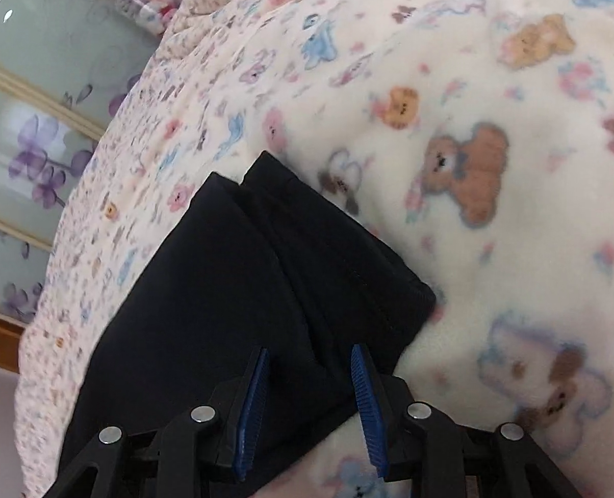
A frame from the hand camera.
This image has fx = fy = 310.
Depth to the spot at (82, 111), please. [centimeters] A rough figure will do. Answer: ~152 cm.
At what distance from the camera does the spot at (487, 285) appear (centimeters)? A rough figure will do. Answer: ~8 cm.
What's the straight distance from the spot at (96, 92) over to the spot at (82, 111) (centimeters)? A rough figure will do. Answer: ~15 cm.
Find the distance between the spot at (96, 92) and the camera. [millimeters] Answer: ~1529 mm.
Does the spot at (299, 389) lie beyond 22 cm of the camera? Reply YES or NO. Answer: NO.
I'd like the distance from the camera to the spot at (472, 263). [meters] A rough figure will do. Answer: ~0.09 m.
